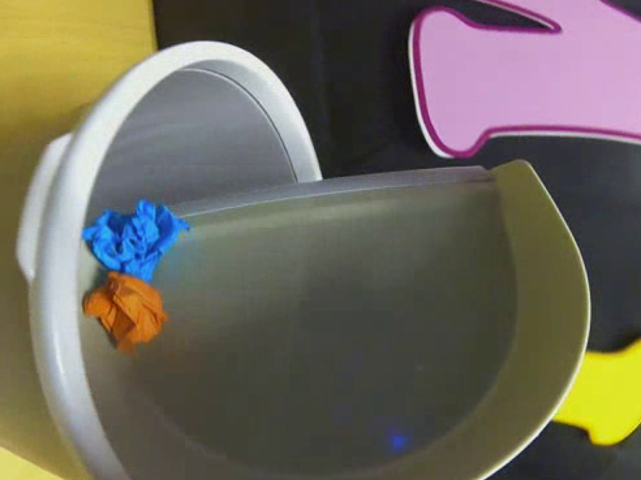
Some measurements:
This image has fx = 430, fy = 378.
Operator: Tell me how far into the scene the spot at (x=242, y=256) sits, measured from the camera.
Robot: Approximately 17.6 cm.
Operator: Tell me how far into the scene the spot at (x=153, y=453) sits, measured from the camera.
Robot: Approximately 11.6 cm.
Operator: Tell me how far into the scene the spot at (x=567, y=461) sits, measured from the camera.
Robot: Approximately 38.4 cm.
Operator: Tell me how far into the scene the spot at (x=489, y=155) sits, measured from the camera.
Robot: Approximately 34.1 cm.
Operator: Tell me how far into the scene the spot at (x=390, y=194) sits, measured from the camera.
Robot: Approximately 18.2 cm.
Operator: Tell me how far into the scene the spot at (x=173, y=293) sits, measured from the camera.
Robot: Approximately 17.0 cm.
